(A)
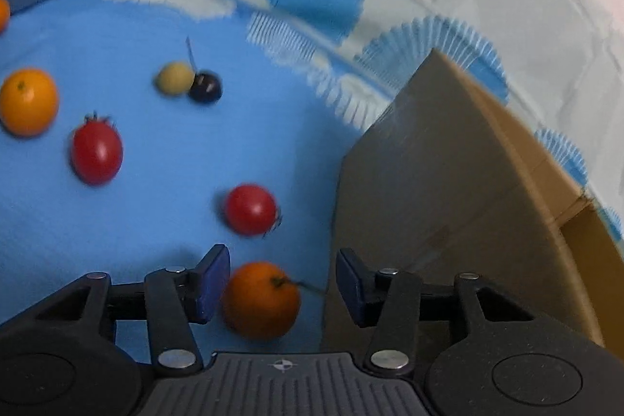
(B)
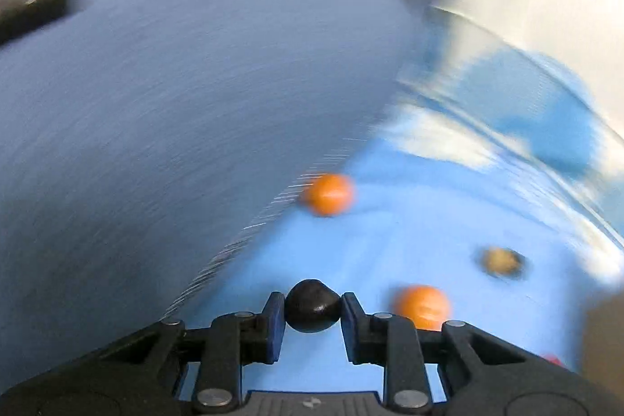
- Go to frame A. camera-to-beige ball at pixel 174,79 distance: 256 mm
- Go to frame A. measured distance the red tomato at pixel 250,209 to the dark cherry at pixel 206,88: 115 mm
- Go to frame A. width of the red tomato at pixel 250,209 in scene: 33 mm
